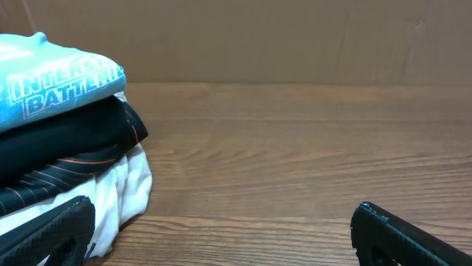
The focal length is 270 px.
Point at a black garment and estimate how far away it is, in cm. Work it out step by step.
Position in the image: (76, 132)
Endpoints: (29, 124), (43, 164)
Span in the image = sqrt((43 - 29)**2 + (164 - 124)**2) = 42 px
Actual span ~ 3.8 cm
Depth = focal length * actual span / span in the image = 270 * 3.8 / 42 = 24.4 cm
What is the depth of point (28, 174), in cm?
23.3
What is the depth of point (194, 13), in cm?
55.4
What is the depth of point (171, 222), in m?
0.29
